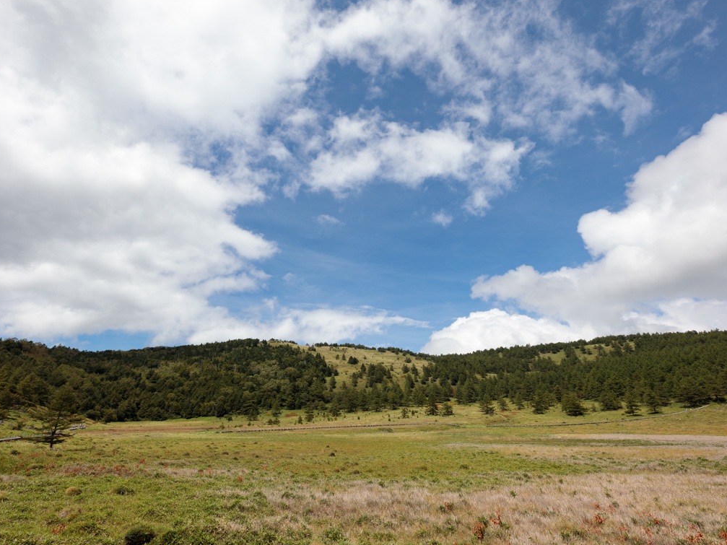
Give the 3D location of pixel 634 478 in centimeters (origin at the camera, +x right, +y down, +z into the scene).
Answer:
(2164, 1668, 3097)

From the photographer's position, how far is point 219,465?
38.2 meters

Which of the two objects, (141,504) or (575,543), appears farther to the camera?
(141,504)

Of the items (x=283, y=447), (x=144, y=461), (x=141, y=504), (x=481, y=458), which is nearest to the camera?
(x=141, y=504)

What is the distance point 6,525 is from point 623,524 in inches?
1116

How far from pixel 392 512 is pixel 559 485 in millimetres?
15226

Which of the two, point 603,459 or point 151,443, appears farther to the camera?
point 151,443

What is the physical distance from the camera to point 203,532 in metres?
16.1

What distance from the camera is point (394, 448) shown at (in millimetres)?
59005

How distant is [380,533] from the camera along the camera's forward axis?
17.2m

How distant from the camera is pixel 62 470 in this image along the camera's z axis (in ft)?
94.5

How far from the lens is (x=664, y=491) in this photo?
25.2 meters

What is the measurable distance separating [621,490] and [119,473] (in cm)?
3816

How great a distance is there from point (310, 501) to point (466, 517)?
9703mm

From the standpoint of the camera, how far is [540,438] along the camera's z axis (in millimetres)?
71408

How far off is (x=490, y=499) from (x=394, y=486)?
25.9 feet

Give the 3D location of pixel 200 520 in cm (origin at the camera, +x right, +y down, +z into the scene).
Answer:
(-843, 1251, 1774)

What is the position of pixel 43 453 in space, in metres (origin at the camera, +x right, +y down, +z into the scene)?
(-35.38, 19.89, 36.83)

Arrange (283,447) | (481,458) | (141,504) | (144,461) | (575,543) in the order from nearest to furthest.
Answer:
(575,543)
(141,504)
(144,461)
(481,458)
(283,447)

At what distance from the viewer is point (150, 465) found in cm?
3467

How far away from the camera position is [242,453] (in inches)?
1986

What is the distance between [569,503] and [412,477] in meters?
14.7

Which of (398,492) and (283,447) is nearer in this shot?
(398,492)
